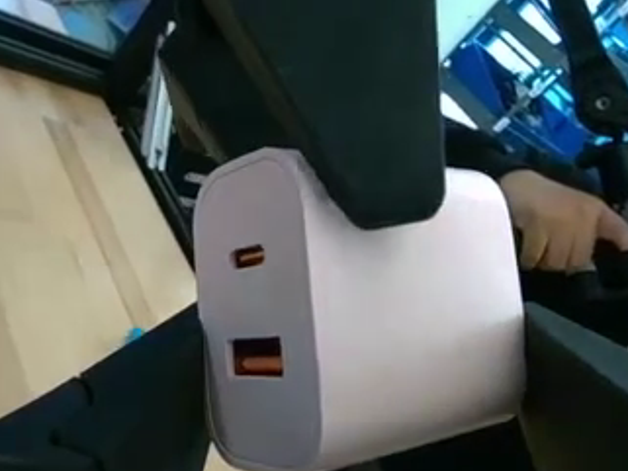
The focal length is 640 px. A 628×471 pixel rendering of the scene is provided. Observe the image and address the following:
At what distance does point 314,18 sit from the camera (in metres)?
0.09

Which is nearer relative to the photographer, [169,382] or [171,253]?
[169,382]

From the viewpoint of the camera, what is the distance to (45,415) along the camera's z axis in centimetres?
6.5

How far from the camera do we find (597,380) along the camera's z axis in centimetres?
7.8

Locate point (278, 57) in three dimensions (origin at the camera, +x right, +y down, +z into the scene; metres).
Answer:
(-0.005, -0.024, 0.086)

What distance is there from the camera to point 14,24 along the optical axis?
0.61 meters

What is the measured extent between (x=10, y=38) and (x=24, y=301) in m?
0.32

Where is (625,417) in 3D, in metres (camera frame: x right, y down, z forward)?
(0.035, 0.021, 0.072)

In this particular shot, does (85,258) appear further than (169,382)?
Yes

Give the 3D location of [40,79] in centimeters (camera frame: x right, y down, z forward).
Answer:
(-27.6, -15.7, 62.6)

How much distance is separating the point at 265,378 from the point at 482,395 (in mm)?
33

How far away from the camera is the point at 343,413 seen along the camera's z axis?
0.276ft

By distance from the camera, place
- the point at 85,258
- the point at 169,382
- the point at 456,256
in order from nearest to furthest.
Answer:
the point at 169,382
the point at 456,256
the point at 85,258

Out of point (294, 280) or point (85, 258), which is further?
point (85, 258)

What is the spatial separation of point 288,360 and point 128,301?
42.1 centimetres

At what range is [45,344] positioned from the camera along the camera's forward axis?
40.2 centimetres

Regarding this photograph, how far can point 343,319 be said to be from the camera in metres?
0.09

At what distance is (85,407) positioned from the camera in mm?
67

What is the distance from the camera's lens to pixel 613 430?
75mm

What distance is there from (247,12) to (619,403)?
0.221ft

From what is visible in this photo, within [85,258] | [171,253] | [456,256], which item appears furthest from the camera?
[171,253]

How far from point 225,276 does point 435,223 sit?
0.107ft

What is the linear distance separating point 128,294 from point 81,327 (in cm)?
6.1
